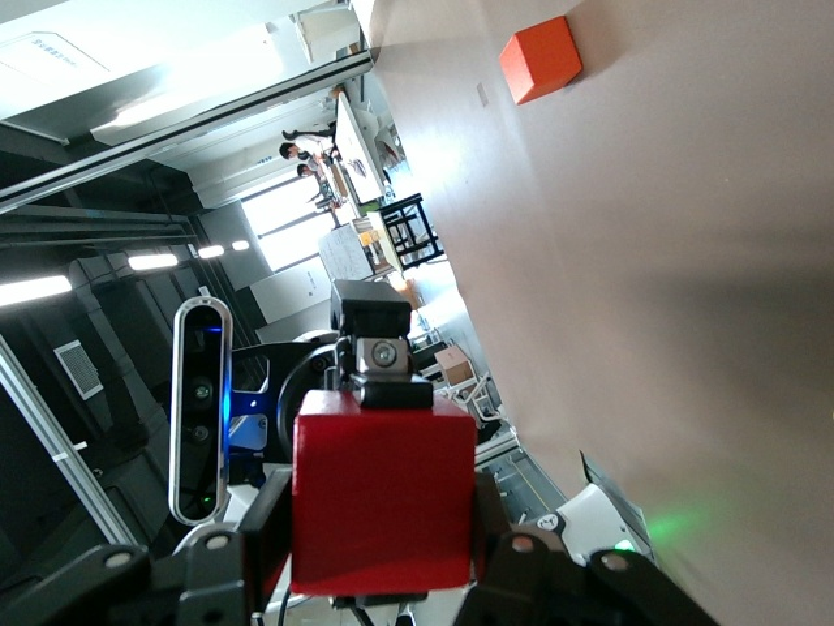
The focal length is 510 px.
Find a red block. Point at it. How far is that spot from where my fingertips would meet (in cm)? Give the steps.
Where the fingertips would meet: pixel (387, 498), depth ≈ 16.4 cm
Red block: pixel (383, 476), depth ≈ 13.7 cm
Ahead = object depth − fingertip depth = 13.7 − 16.4 = -2.7 cm
Right of the fingertips ≈ 0.1 cm
Down from the fingertips ≈ -1.6 cm
Distance = √(ahead² + right² + down²) = √((-2.7)² + 0.1² + (-1.6)²) = 3.1 cm
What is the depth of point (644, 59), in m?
0.36
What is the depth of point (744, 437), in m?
0.42
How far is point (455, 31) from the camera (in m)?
0.67
